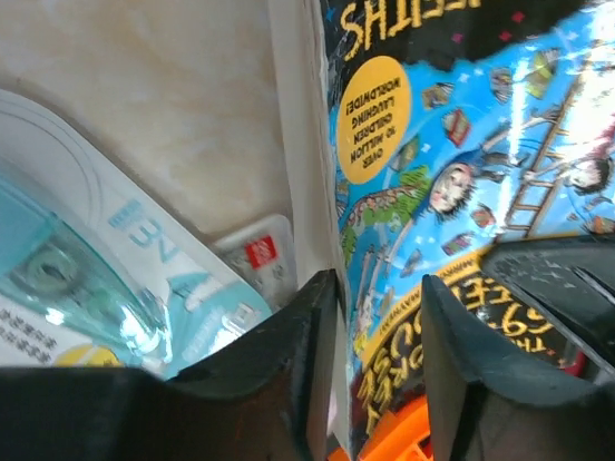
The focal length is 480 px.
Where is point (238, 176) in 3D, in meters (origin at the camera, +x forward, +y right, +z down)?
(0.203, -0.027, -0.022)

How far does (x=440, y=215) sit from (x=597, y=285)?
7.7 centimetres

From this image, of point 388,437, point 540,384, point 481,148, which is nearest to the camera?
point 540,384

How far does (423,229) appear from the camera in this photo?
16.1 centimetres

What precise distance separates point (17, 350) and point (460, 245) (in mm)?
158

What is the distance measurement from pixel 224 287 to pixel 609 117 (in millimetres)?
162

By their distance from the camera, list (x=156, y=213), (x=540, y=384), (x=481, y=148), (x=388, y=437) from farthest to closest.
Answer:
1. (x=388, y=437)
2. (x=156, y=213)
3. (x=481, y=148)
4. (x=540, y=384)

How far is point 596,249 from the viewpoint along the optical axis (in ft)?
0.561

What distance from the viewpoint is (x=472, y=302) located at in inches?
4.39

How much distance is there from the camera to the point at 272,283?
0.229 meters

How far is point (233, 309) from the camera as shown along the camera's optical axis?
213 millimetres

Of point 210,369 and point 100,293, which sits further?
point 100,293

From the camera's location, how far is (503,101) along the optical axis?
14.6 cm

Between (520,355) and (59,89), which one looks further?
(59,89)

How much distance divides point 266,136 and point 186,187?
0.124ft

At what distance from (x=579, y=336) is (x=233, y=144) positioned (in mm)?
163

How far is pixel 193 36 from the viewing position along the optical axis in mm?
173

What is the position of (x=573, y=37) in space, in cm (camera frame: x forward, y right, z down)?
(13.9, 8.3, -6.1)

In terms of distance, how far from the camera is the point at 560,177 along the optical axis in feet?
0.540

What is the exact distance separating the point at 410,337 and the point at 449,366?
0.101 meters

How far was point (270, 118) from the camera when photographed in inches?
7.82

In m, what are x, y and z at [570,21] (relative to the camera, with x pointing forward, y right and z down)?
(0.136, 0.080, -0.064)
